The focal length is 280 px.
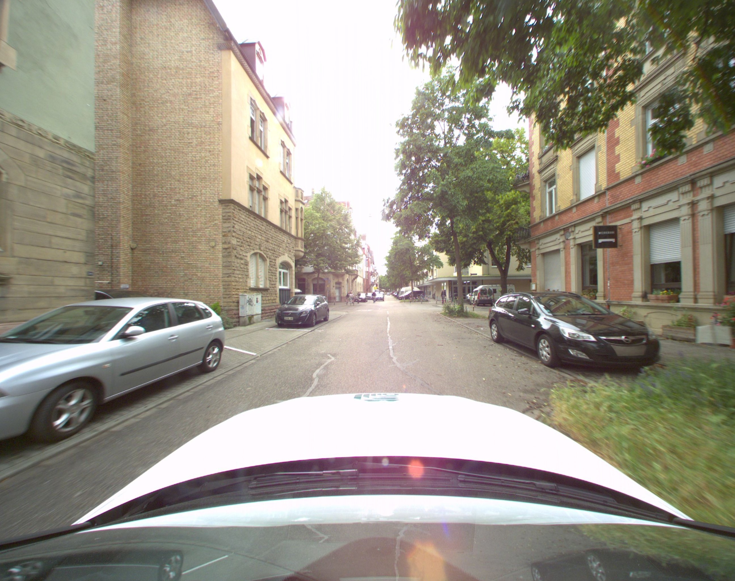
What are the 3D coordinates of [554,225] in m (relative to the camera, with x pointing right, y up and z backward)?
(9.06, 3.14, -13.69)

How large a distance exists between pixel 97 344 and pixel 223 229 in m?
9.54

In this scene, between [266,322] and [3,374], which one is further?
[266,322]

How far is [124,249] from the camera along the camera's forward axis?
38.7 ft

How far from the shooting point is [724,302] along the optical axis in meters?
6.49

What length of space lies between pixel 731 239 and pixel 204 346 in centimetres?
1243

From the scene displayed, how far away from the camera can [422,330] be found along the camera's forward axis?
10.3m

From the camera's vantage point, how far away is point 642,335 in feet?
15.6

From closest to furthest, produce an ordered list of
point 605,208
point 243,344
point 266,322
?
1. point 243,344
2. point 605,208
3. point 266,322

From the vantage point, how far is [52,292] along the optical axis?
550 centimetres

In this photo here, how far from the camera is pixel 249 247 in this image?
13.4 m

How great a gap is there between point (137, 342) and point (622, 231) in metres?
13.5

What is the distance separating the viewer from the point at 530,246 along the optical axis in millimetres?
16255

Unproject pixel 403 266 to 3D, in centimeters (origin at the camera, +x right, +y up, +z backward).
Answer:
(527, 373, -4708)

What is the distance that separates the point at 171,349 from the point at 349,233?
1145 inches

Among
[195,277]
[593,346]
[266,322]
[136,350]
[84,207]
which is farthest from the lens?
[266,322]

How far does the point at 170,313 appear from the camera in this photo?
4.54 meters

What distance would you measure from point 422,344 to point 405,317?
316 inches

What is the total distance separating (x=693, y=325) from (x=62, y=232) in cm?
1084

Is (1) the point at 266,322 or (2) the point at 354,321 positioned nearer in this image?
(1) the point at 266,322

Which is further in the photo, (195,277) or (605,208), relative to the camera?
(195,277)

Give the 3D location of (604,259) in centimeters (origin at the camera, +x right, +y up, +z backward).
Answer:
(889, 111, -1053)

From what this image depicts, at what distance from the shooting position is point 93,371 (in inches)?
124
